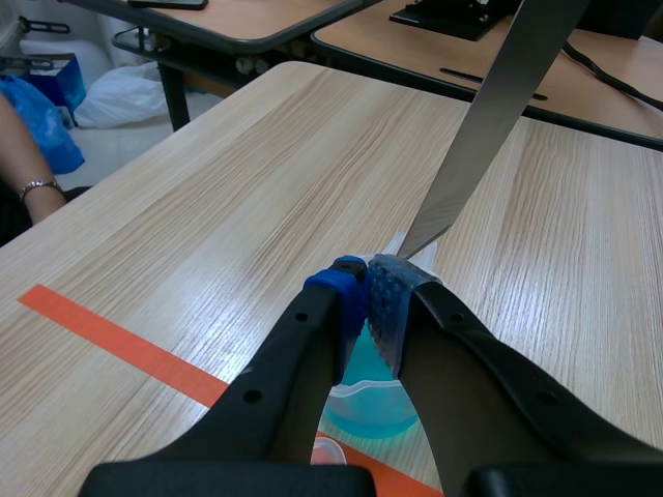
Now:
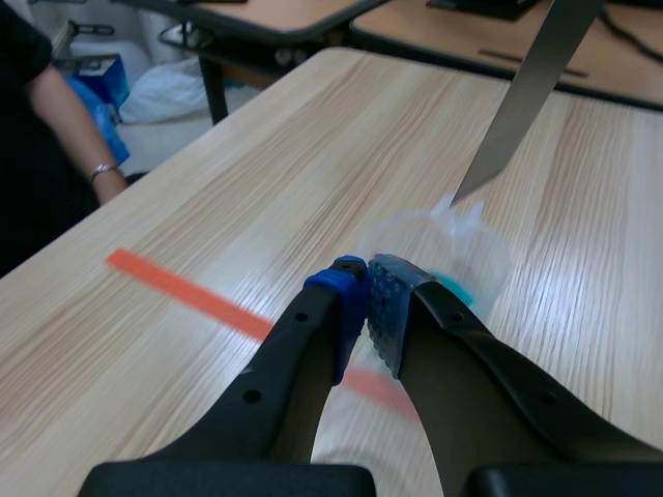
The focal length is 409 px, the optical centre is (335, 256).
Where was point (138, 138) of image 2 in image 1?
[94, 142]
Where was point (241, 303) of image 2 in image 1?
[175, 349]
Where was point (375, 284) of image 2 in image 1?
on the gripper
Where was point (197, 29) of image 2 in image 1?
[153, 34]
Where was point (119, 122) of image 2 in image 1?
[74, 126]
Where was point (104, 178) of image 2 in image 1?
[38, 194]
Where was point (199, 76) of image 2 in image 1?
[159, 81]
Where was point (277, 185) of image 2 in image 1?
[223, 211]
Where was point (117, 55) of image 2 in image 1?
[72, 55]
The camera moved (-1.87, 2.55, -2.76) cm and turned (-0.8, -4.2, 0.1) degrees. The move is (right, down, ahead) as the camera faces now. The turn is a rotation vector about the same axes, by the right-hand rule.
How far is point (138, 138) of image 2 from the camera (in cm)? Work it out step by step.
In image 1: (94, 142)
Lens distortion: small
With the camera's turn undone = (94, 142) rotated by (0.8, 4.2, -0.1) degrees = (132, 141)
Parallax in x = 132 - 138 = -6 px, too small to triangulate
Depth: about 200.3 cm
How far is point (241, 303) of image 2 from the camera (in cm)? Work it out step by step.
In image 1: (175, 349)
Lens distortion: small
With the camera's turn undone = (175, 349) rotated by (0.8, 4.2, -0.1) degrees = (209, 341)
Parallax in y = 341 - 303 = 38 px
Pixels from centre = 341 - 256 = 85 px
Depth = (focal length * move down - pixels from centre * move ahead) / parallax = (409 * 2.55 - 85 * (-2.76)) / 38 = (1042.95 - (-234.6)) / 38 = 1277.55 / 38 = 33.6 cm
